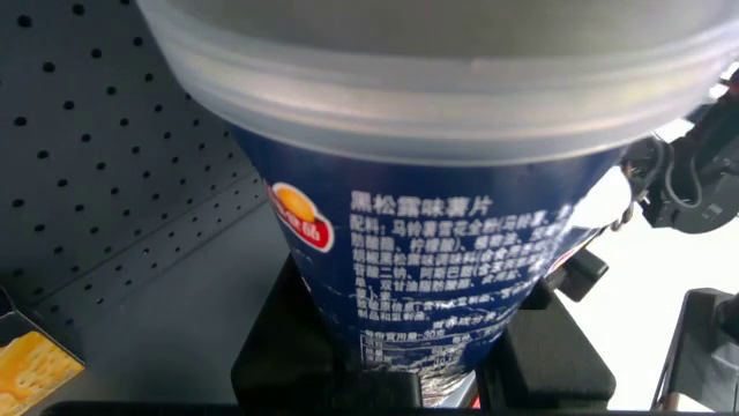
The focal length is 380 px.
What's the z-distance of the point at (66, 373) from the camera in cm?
27.9

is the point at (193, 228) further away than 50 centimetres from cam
Nope.

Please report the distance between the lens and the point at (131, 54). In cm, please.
22.5

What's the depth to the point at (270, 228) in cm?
40.8

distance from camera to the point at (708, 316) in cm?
52.1

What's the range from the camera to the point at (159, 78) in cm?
24.8

